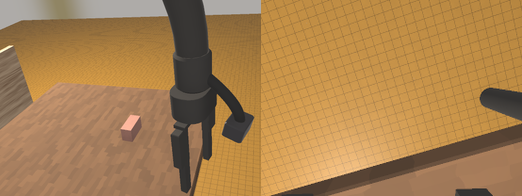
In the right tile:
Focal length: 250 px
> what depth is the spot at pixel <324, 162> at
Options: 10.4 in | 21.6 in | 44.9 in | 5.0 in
44.9 in
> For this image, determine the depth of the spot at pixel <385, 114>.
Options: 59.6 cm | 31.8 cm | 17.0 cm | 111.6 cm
111.6 cm
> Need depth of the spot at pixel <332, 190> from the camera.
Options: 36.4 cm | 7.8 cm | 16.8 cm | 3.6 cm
16.8 cm
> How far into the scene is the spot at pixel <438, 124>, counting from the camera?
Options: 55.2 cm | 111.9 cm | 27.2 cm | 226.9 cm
111.9 cm
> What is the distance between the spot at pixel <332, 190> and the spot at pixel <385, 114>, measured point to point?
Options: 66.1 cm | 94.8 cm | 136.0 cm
94.8 cm
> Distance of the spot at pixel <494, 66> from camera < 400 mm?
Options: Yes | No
No
